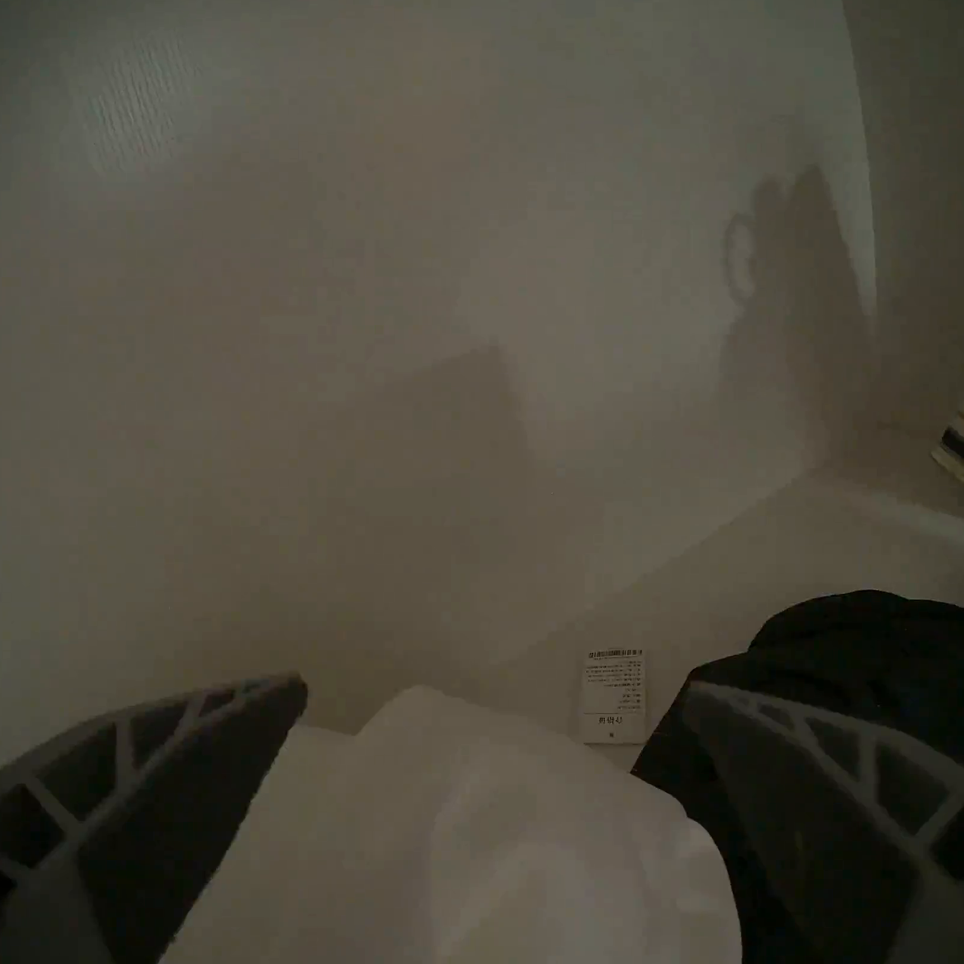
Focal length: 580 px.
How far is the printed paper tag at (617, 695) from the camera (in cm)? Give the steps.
Physical size: about 5.2 cm
Endpoints: (579, 697), (645, 695)
Apparent size = sqrt((645 - 579)^2 + (697 - 695)^2) = 66 px
Depth = focal length * physical size / apparent size = 580 * 5.2 / 66 = 45.7 cm
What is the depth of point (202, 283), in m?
0.317
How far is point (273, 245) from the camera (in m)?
0.329
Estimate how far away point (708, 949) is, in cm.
20.1
